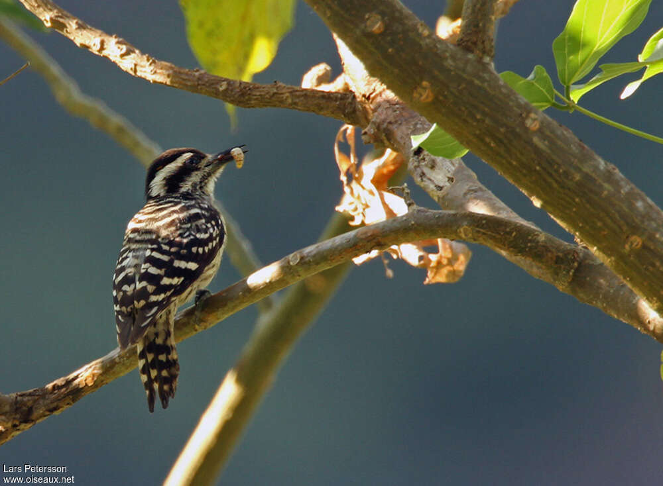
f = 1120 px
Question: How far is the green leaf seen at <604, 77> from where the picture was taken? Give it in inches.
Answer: 19.4 inches.

